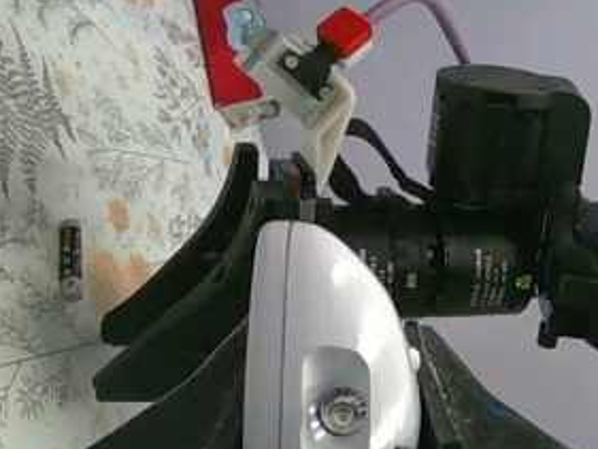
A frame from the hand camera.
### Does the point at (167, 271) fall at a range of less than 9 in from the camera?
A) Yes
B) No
B

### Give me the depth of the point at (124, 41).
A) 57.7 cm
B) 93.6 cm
A

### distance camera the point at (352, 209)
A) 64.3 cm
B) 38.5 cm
B

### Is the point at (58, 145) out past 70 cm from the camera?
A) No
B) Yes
A

